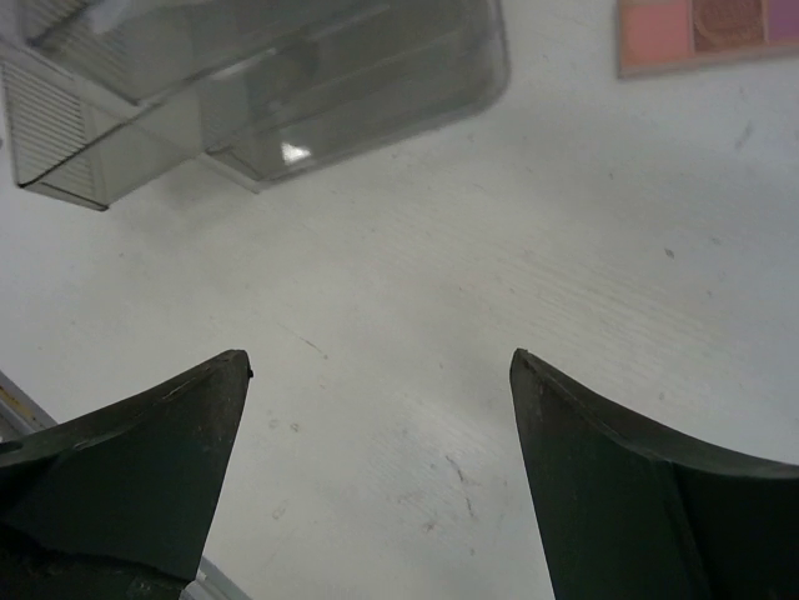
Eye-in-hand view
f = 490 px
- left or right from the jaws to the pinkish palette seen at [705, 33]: Right
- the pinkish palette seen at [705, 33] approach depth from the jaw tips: 19 cm
